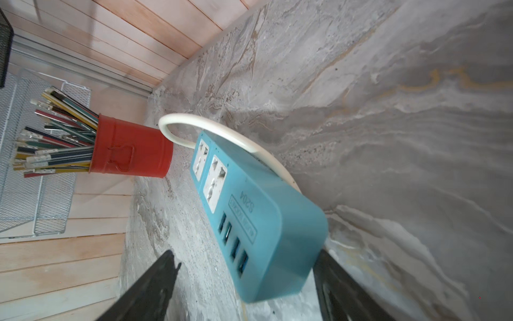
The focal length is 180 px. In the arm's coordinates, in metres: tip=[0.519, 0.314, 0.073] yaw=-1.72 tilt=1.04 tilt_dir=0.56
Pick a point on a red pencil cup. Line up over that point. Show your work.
Red pencil cup: pixel (132, 147)
Going straight down, the gripper lands at: (247, 260)
Offset right in the image ~ -0.265 m
Offset up in the image ~ 0.116 m
Image right, in the arm's axes = (cos(yaw), sin(yaw)) = (cos(-1.72), sin(-1.72)) = (-0.149, -0.989)
Image up, in the arm's axes = (-sin(yaw), cos(yaw)) = (0.989, -0.149)
Move = offset right * image right + offset up * image up = -0.265 * (-0.149, -0.989) + 0.116 * (0.989, -0.149) = (0.154, 0.245) m
Goal = tip + move = (0.519, 0.314) + (0.154, 0.245) = (0.673, 0.559) m
Length of the move = sqrt(0.154**2 + 0.245**2) = 0.289 m
Already lined up (within 0.02 m)? 0.289 >= 0.02, so no
